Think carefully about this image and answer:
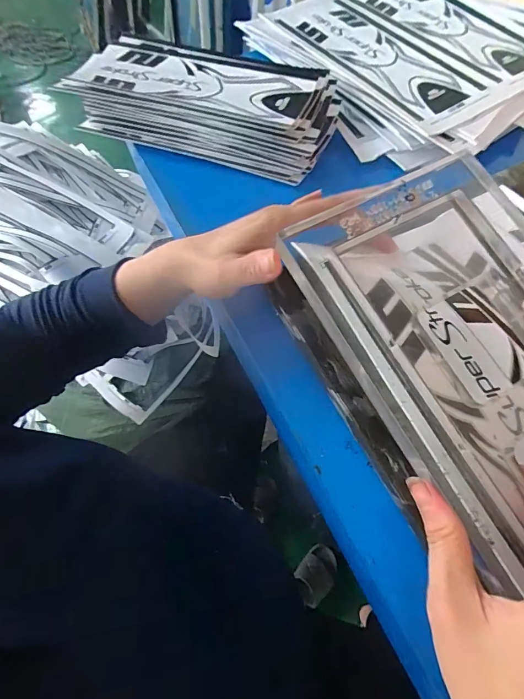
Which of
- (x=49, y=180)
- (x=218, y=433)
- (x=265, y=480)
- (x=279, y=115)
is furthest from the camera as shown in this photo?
(x=265, y=480)

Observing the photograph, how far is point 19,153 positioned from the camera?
71.0 cm

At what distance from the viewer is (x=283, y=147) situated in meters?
0.398

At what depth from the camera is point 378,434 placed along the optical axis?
0.824 feet

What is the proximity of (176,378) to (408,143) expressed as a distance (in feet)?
2.055

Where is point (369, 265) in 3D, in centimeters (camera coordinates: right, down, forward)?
(7.3, -5.6, 25.5)

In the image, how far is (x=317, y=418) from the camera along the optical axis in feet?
0.920

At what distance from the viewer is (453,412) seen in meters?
0.221

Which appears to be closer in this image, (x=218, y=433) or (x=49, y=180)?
(x=49, y=180)

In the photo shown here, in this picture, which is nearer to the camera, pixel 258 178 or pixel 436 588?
pixel 436 588

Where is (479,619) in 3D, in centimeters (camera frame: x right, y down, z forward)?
(9.4, 11.6, 15.8)

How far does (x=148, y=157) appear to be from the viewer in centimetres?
47.6

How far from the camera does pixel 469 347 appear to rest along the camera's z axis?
245mm

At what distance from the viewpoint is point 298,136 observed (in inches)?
15.42

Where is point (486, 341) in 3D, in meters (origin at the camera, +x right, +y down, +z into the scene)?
(0.150, -0.005, 0.248)

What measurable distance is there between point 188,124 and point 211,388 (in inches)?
22.56

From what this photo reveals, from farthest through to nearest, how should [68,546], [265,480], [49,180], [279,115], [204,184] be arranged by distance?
[265,480] > [49,180] > [204,184] > [279,115] > [68,546]

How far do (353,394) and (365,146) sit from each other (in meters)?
0.295

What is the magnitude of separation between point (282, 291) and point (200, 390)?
2.001 ft

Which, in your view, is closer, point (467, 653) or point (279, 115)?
point (467, 653)

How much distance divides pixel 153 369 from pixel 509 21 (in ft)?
2.587

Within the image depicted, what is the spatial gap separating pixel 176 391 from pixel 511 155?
2.372 feet

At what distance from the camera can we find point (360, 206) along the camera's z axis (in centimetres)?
24.7
